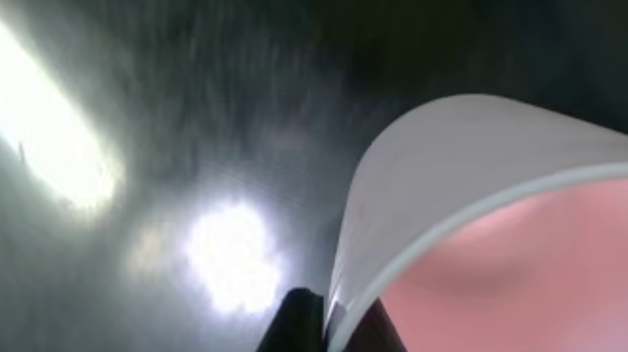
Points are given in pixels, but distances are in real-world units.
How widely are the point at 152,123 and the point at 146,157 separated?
0.013m

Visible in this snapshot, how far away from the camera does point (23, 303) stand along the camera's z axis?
0.237 meters

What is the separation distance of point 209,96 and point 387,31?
74 millimetres

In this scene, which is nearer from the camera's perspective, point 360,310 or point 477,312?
point 360,310

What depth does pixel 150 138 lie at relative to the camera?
23.3 centimetres

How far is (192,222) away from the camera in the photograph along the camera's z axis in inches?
9.56

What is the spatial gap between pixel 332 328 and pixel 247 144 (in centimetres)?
16.4

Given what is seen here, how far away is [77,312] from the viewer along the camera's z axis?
0.795 ft

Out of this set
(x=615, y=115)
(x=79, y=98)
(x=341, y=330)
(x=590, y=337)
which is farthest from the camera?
(x=615, y=115)

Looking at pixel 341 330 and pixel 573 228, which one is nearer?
pixel 341 330

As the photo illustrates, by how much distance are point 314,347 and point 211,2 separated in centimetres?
17.2

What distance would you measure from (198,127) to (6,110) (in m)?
0.069

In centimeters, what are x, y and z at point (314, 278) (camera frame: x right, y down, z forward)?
(0.0, 4.2, 25.7)

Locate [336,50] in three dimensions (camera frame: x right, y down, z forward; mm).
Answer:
(8, -49, 239)

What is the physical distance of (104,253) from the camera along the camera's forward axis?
0.239 meters

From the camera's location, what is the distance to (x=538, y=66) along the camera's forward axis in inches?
10.11

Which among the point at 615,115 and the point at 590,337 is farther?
the point at 615,115

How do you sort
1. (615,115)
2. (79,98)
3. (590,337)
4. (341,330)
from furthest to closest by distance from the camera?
(615,115) > (79,98) > (590,337) > (341,330)

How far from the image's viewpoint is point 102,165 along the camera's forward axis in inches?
9.12

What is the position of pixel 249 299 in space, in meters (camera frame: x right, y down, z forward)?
(-0.026, 0.050, 0.254)

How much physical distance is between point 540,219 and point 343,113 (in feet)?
0.339

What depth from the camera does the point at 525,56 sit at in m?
0.255

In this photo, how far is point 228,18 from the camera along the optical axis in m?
0.229
